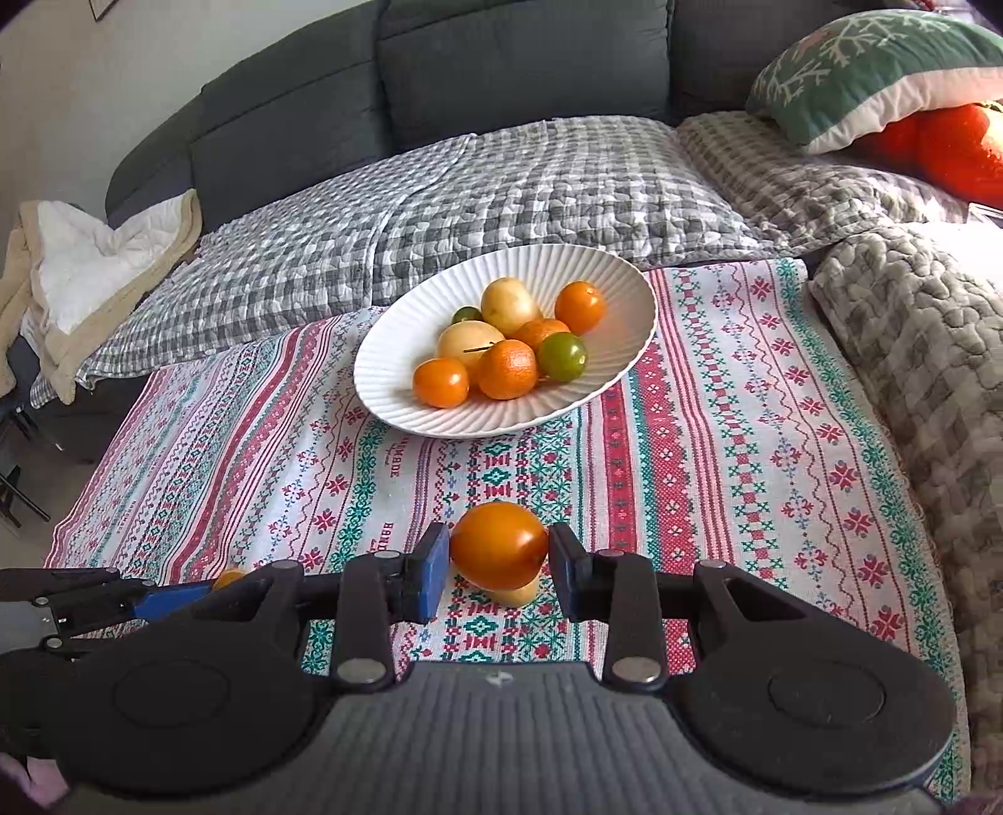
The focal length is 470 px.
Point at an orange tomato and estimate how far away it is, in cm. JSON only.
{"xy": [499, 541], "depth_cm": 13.5}
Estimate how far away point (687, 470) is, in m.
0.228
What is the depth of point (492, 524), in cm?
13.8
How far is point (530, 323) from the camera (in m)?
0.296
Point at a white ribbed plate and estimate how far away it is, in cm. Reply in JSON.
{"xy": [402, 338], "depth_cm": 34.8}
